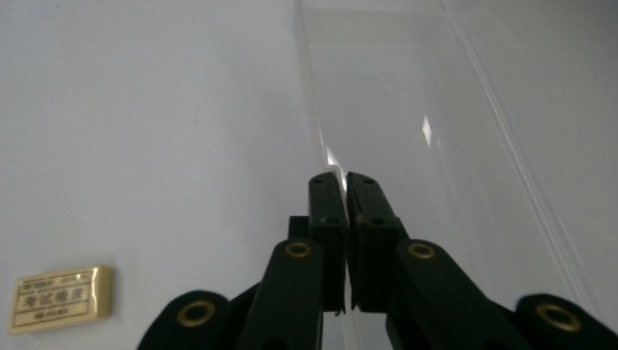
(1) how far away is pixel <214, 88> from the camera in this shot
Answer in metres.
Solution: Roughly 0.197 metres.
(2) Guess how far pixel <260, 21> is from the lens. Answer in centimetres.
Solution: Estimated at 22.4 centimetres.
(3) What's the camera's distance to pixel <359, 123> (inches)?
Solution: Approximately 7.8 inches.
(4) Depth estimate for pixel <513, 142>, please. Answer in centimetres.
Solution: Roughly 20.5 centimetres from the viewpoint.
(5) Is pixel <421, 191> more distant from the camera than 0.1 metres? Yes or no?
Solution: Yes
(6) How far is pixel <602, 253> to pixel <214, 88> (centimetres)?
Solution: About 24.8 centimetres.
